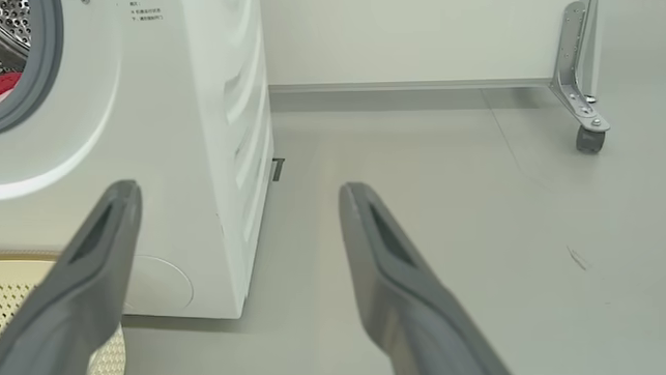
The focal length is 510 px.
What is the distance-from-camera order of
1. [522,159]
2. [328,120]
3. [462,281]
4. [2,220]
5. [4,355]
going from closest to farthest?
[4,355] < [2,220] < [462,281] < [522,159] < [328,120]

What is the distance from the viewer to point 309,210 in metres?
0.917

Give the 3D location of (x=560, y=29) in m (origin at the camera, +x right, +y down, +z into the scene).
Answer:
(0.431, -0.311, 1.101)

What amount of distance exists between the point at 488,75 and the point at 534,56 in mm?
91

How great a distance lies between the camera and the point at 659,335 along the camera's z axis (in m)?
0.708

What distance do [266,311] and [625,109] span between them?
91.0cm

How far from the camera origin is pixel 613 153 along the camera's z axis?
1.061m

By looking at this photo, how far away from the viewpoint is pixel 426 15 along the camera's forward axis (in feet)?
3.508

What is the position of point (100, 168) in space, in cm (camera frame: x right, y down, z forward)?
(-25.6, -2.3, 51.9)

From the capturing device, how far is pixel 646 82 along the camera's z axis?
131.1cm

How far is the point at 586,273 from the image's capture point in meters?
0.798

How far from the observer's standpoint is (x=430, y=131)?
3.762 ft

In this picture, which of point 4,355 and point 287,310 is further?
point 287,310

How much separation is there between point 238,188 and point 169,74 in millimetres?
232

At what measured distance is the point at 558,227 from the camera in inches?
34.86

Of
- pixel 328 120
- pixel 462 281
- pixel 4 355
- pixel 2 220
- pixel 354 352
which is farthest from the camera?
pixel 328 120

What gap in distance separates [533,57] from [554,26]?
67 mm

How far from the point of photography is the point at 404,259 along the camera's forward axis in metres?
0.102

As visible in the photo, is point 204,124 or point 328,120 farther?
point 328,120

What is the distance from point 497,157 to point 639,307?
1.263 feet

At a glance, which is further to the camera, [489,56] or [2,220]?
[489,56]

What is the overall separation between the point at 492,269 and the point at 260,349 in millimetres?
362

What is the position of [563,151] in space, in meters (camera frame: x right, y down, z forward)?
(0.422, -0.070, 1.070)
